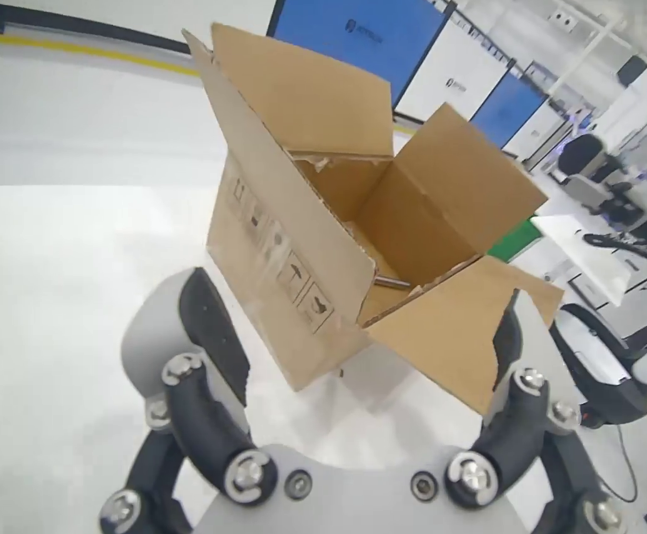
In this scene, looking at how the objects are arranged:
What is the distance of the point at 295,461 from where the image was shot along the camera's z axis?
61 millimetres

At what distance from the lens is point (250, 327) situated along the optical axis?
385mm

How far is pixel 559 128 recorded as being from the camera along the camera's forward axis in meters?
4.303

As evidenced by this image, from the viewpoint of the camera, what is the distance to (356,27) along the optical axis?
7.422 feet

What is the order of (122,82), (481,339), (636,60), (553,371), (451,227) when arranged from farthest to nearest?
(636,60) → (122,82) → (451,227) → (481,339) → (553,371)

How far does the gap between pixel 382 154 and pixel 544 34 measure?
659.2 cm

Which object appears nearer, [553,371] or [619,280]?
[553,371]

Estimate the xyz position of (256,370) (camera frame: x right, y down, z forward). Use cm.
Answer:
(-7.8, 12.2, 35.8)

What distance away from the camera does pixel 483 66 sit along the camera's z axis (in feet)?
9.721

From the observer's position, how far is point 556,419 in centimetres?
6.8

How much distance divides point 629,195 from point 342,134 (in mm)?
355

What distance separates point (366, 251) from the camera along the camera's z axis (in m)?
0.572

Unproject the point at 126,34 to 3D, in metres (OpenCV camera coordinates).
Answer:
(-1.155, -1.357, 1.806)

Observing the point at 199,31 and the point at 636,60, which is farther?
the point at 636,60

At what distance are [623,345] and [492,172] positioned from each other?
1864 millimetres

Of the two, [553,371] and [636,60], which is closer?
[553,371]

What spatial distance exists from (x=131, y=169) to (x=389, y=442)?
1462 millimetres

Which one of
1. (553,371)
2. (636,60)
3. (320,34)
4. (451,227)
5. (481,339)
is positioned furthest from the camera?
(636,60)

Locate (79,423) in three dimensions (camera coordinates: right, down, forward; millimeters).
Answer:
(-214, 136, 269)

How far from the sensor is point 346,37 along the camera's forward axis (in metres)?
2.302

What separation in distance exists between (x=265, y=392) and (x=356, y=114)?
15.14 inches

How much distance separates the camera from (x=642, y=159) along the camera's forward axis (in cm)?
425.7

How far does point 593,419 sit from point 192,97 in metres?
2.955
